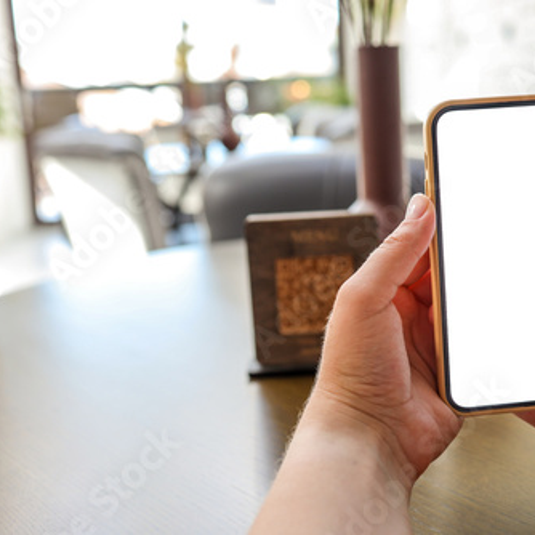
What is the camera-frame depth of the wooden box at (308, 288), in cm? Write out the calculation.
Edge pixels: (309, 212), (309, 371)
Actual size across the line of sight ≈ 16.5 cm
Size in pixels = 371 - 212 = 159 px
Focal length ≈ 800 px
Depth = focal length × actual size / size in pixels = 800 × 16.5 / 159 = 83.0 cm
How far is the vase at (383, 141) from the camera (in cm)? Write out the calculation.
Edge pixels: (380, 45), (380, 239)
Actual size across the line of sight ≈ 21.9 cm
Size in pixels = 239 - 45 = 194 px
Depth = focal length × actual size / size in pixels = 800 × 21.9 / 194 = 90.3 cm
